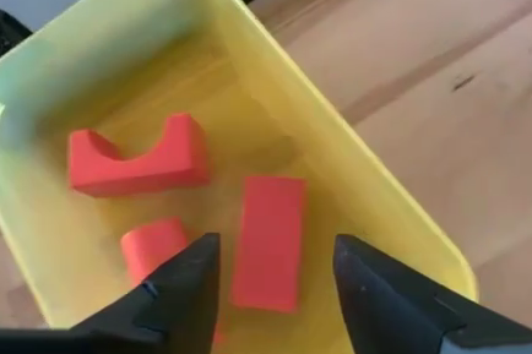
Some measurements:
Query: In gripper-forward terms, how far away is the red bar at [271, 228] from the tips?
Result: 68 millimetres forward.
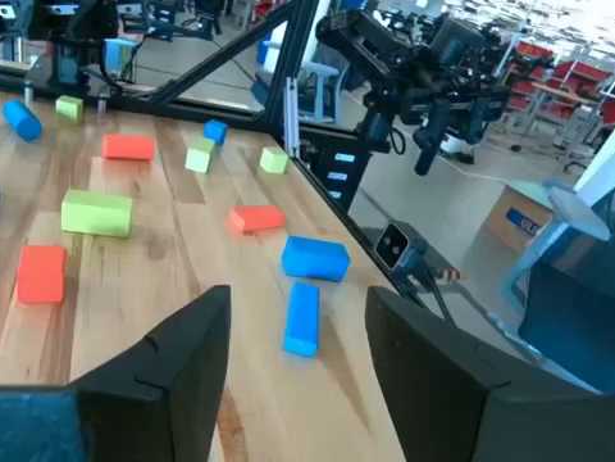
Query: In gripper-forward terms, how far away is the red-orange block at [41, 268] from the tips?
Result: 177 millimetres forward.
